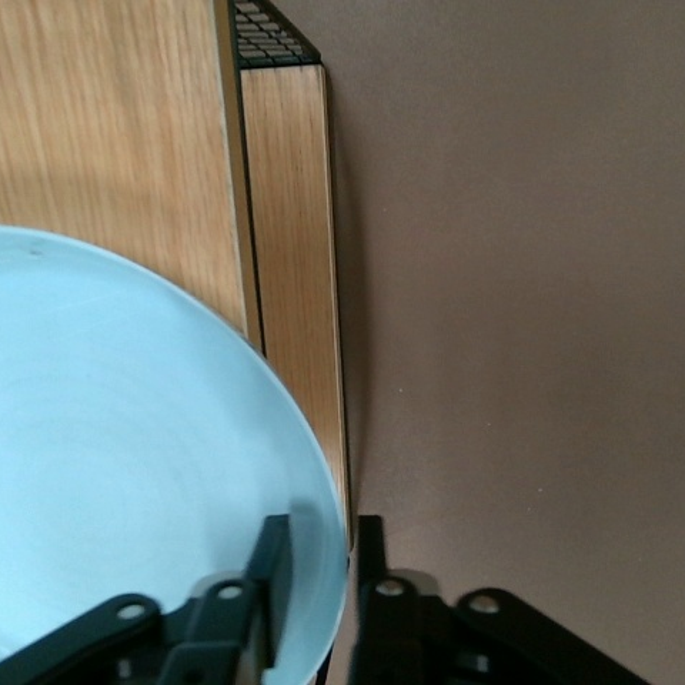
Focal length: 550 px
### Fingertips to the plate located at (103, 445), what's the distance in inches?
2.9

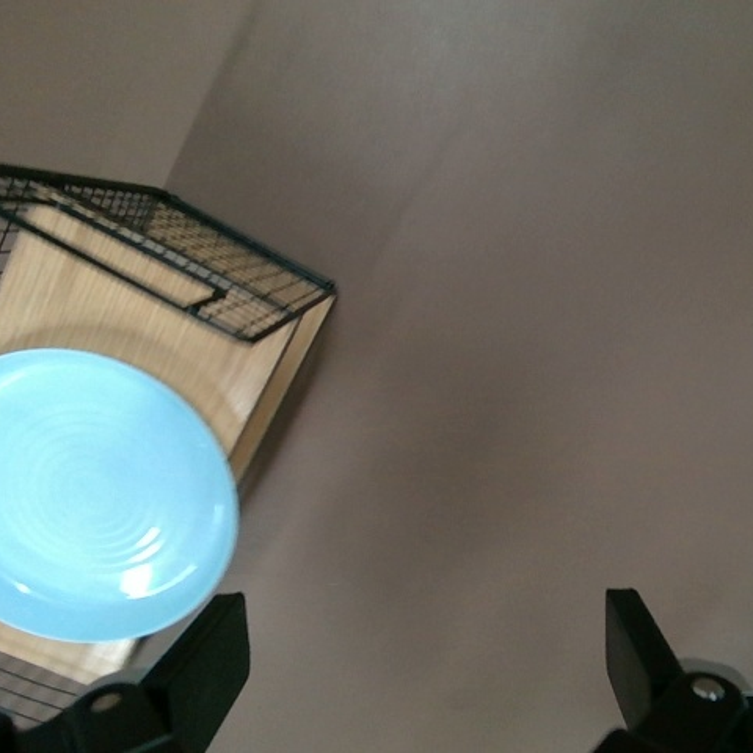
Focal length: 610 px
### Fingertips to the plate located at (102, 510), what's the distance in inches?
11.2

